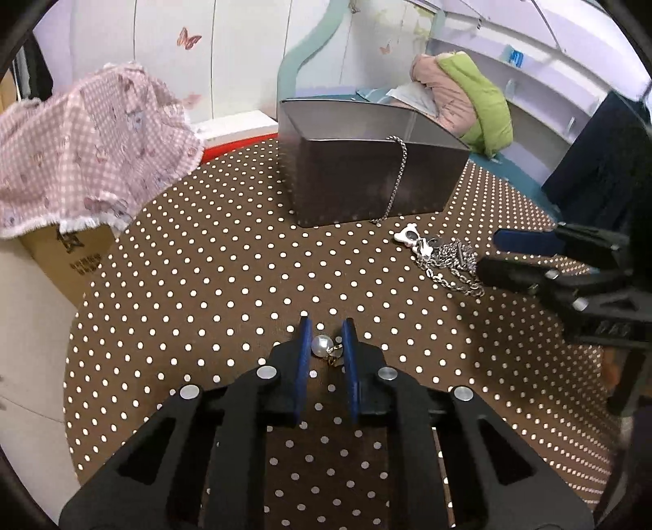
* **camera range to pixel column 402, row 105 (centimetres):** 116.7
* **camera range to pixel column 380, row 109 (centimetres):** 20.9
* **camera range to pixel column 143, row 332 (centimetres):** 11.3
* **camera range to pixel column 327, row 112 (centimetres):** 19.9
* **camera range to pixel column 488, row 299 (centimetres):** 15.7
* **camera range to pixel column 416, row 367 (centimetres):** 12.3
